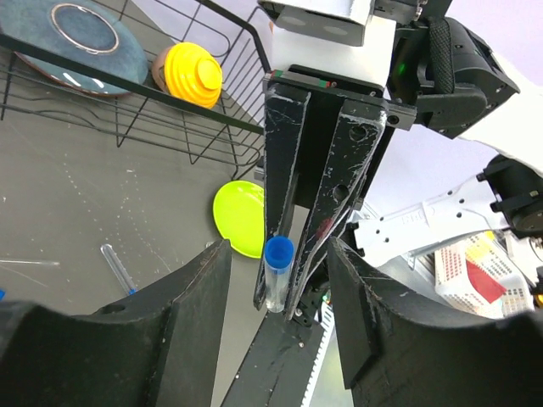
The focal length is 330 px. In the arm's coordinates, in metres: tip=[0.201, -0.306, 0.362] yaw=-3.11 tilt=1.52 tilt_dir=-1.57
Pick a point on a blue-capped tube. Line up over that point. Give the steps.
Blue-capped tube: pixel (280, 248)
Spot straight below the gripper: (268, 253)
Error right in the picture ≈ 0.006 m
Error up in the picture ≈ 0.004 m
Picture right, in the arm's axes = (cos(yaw), sin(yaw)) = (cos(-3.11), sin(-3.11)) = (-1.000, -0.032)
Picture up, in the arm's axes = (-sin(yaw), cos(yaw)) = (0.032, -1.000)
Move = error right × picture right + error up × picture up = 0.006 × (-1.000, -0.032) + 0.004 × (0.032, -1.000) = (-0.006, -0.004) m
Target = tip + move = (0.201, -0.306) + (-0.006, -0.004) = (0.195, -0.310) m
Distance to move = √((-0.006)² + (-0.004)²) = 0.007 m
Lined up before the move (within 0.02 m)? 0.007 < 0.02, so yes
